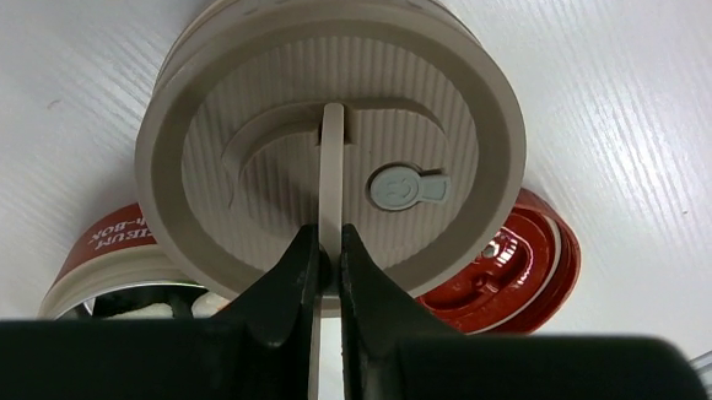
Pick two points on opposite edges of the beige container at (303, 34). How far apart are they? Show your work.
Physical size ≈ 10.6 cm
Edge pixels: (141, 127), (522, 125)
Apparent size = √((522 - 141)² + (127 - 125)²) = 381 px
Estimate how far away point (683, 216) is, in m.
0.265
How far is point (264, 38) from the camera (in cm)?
11.7
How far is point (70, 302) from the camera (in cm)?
18.2
